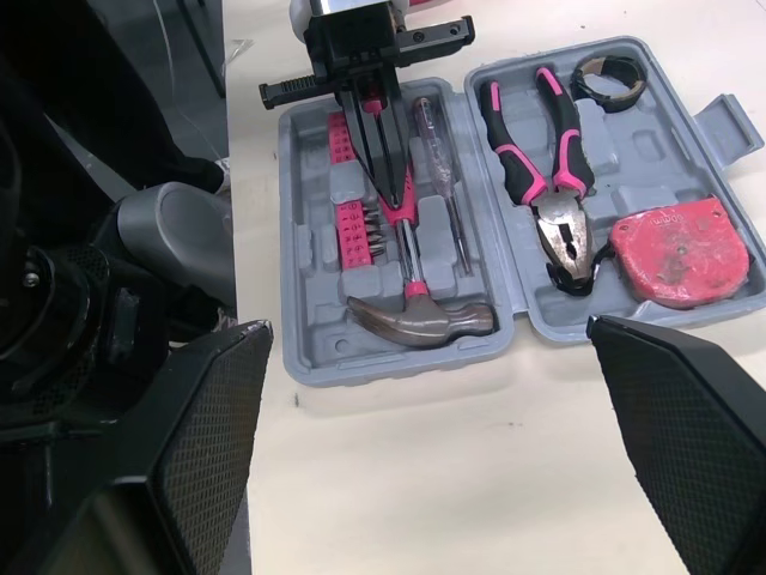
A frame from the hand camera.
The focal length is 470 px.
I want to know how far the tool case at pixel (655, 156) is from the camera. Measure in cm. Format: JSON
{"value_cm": 27.1}
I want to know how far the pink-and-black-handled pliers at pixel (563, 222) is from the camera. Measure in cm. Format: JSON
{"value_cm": 25.5}
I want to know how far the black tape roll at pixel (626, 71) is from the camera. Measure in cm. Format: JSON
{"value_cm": 30.3}
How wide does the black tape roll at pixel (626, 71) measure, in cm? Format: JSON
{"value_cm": 4.4}
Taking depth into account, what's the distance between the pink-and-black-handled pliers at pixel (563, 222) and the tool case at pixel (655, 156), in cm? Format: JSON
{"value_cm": 7.5}
